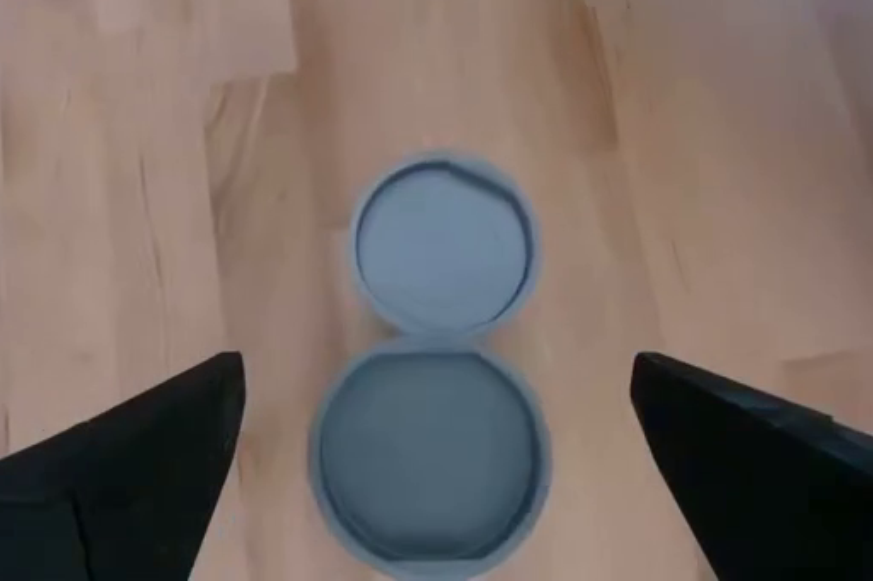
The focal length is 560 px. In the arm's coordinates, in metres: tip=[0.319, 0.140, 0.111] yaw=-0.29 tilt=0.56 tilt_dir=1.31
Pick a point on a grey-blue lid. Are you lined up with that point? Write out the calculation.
Grey-blue lid: pixel (442, 230)
Going straight down, the gripper lands at: (437, 376)
Error right in the image ≈ 0.004 m
Error up in the image ≈ 0.049 m
Image right, in the arm's axes = (cos(yaw), sin(yaw)) = (cos(-0.29), sin(-0.29)) = (0.958, -0.286)
Image up, in the arm's axes = (-sin(yaw), cos(yaw)) = (0.286, 0.958)
Move = error right × image right + error up × image up = 0.004 × (0.958, -0.286) + 0.049 × (0.286, 0.958) = (0.018, 0.046) m
Target = tip + move = (0.319, 0.140) + (0.018, 0.046) = (0.337, 0.186) m
Distance to move = √(0.018² + 0.046²) = 0.049 m
Lined up (within 0.02 m)? 0.049 ≥ 0.02, so no
